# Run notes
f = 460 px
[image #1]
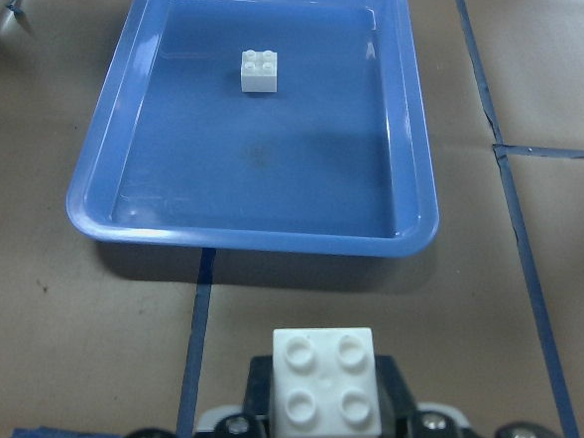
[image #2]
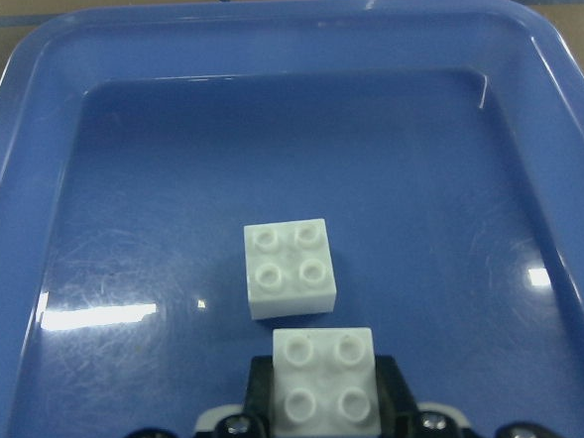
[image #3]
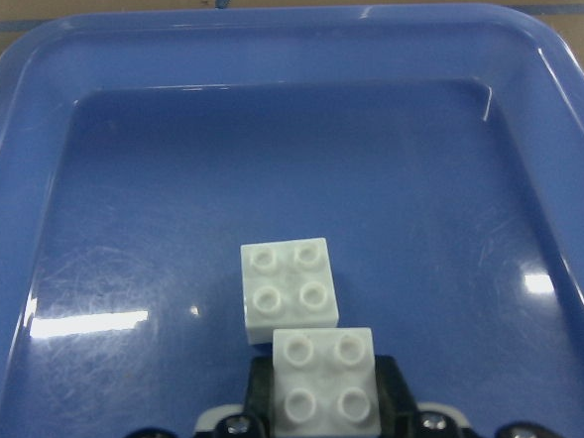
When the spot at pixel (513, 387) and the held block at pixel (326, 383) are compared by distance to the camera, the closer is the held block at pixel (326, 383).
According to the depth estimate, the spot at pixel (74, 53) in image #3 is 8.8 inches from the camera.
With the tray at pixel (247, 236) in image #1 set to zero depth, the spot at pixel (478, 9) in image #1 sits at 7.6 inches.
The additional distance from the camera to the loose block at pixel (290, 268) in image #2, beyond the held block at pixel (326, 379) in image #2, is 1.2 inches.
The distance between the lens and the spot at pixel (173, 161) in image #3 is 8.5 inches.
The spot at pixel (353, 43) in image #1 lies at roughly 18.3 inches from the camera.
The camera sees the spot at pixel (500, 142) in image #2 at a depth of 9.0 inches.
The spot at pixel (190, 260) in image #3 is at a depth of 7.5 inches.
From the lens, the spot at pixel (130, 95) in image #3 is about 9.4 inches away.
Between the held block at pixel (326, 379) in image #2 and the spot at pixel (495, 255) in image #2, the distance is 3.9 inches.
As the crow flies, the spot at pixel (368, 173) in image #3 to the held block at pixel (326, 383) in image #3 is 4.2 inches.
